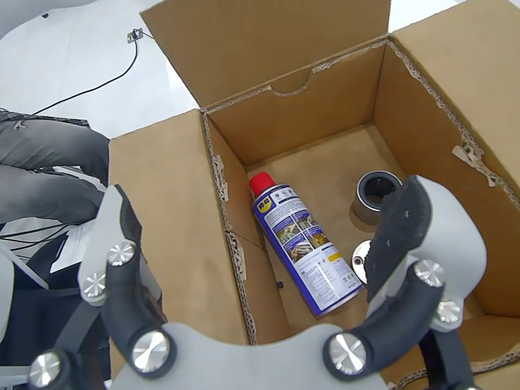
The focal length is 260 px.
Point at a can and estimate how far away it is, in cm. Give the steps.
Location: (298, 251)
Endpoints: (252, 177), (341, 305)
Apparent size = sqrt((341 - 252)^2 + (305 - 177)^2) = 156 px
Physical size ≈ 19.7 cm
Depth = focal length * physical size / apparent size = 260 * 19.7 / 156 = 32.8 cm
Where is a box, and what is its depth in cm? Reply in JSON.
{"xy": [493, 113], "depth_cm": 21.0}
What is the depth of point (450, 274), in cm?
6.9
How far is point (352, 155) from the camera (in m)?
0.401
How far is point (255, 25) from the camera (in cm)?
24.3
